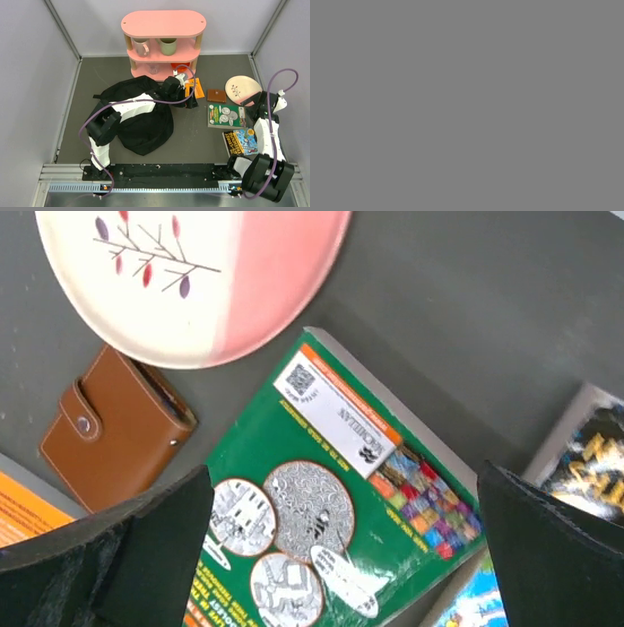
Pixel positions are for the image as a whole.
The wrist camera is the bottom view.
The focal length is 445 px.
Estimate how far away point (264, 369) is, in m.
0.252
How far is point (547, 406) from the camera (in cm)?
20.8
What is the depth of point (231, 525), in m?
0.248
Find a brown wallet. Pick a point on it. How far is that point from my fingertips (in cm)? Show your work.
Where the fingertips would meet: at (345, 474), depth ≈ 14.9 cm
Brown wallet: at (115, 433), depth ≈ 27.6 cm
Ahead = object depth − fingertip depth = 27.6 − 14.9 = 12.7 cm
Right of the fingertips ≈ -14.9 cm
Down from the fingertips ≈ -0.8 cm
Total distance = √(ahead² + right² + down²) = √(12.7² + (-14.9)² + (-0.8)²) = 19.6 cm
